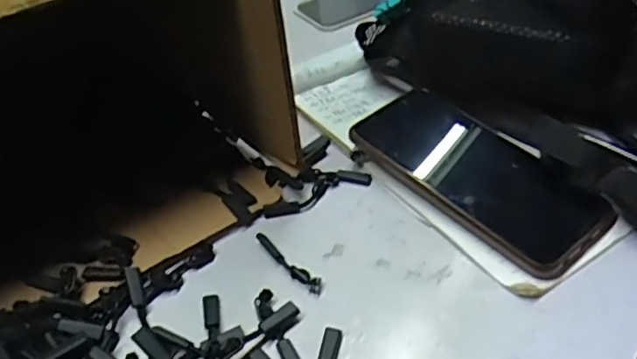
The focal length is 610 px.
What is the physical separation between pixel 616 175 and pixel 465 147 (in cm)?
9.1

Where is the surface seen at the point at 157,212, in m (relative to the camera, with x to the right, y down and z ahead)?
(-0.105, 0.021, 0.396)

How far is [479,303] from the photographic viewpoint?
33.7cm

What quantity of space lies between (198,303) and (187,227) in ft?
0.19

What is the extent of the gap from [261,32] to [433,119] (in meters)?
0.15

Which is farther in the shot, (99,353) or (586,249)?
(586,249)

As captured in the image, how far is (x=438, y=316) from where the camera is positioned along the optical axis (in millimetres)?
332

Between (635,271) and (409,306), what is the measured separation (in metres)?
0.13

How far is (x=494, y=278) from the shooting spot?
34.8 centimetres

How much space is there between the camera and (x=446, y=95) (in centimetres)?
44.4

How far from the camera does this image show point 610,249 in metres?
0.35

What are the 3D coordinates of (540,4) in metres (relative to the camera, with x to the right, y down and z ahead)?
(0.146, -0.115, 0.400)

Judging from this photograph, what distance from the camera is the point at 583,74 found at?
40.9 cm

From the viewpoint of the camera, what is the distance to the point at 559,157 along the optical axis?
0.38m

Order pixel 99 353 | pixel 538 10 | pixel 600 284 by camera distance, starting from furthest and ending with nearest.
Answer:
1. pixel 538 10
2. pixel 600 284
3. pixel 99 353

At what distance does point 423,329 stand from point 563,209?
4.69 inches

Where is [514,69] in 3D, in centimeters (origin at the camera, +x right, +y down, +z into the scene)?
(13.7, -7.7, 42.3)

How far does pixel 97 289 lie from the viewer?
0.35 m

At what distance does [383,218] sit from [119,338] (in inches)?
6.82

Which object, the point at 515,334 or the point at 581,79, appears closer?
the point at 515,334

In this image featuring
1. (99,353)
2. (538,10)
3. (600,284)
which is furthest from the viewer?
(538,10)

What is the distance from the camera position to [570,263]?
34.8cm
